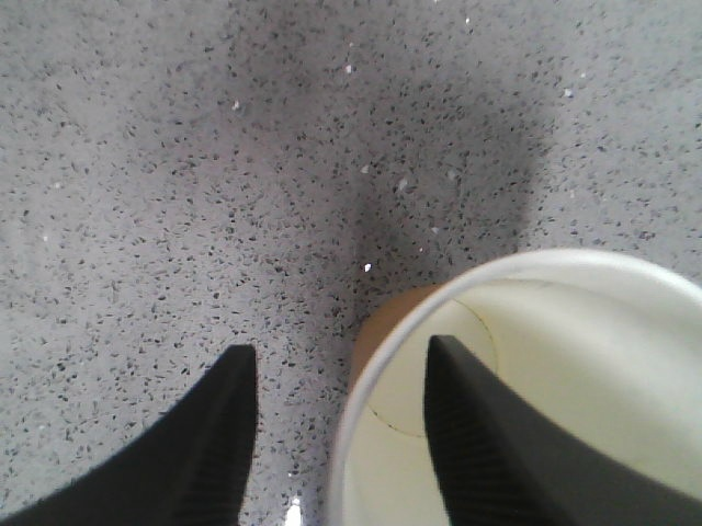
**How far from the camera would you say pixel (42, 148) is? Give it in centimetres. Digits only.**
22.6

**For this image, is the camera closer to the cup located at (547, 382) or not, when compared with pixel (535, 509)? Answer yes or no.**
No

**Need depth of pixel (360, 18) from the camera. Give it in centimetres. Digits only.**
22.8

**Of pixel (495, 248) and pixel (622, 264), is the latter farther from the camera? Answer yes or no.**
No

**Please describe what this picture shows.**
The picture shows a close view from above of a pale-rimmed, cup-like container with a brownish exterior on a grey speckled surface, with two dark gripper fingers at the lower edge of the frame.

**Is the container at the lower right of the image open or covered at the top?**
The container is open at the top.

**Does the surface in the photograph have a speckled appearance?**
Yes, it is speckled.

